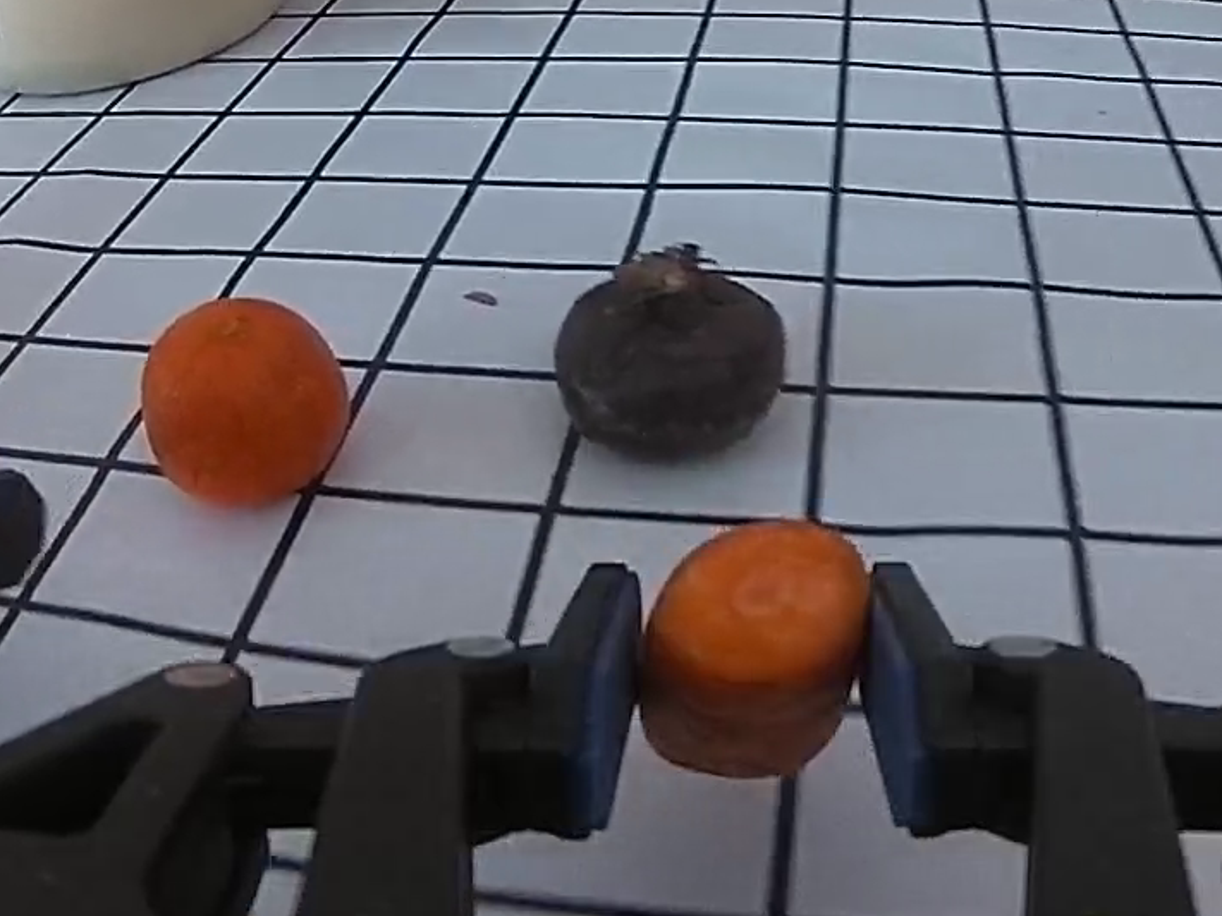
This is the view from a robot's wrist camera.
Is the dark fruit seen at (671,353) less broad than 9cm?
Yes.
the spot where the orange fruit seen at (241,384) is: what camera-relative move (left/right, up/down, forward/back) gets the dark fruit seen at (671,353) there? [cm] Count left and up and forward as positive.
(7.7, -0.5, -1.7)
